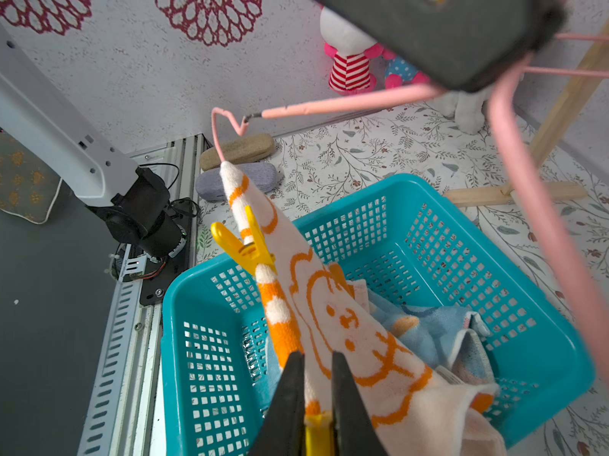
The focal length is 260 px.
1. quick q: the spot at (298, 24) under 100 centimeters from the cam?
Yep.
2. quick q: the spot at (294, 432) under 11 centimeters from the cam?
Yep.
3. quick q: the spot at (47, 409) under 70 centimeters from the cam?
Yep.
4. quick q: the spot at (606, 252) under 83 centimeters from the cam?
Yep.
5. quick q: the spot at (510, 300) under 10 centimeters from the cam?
Nope.
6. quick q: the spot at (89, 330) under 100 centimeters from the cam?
Yep.
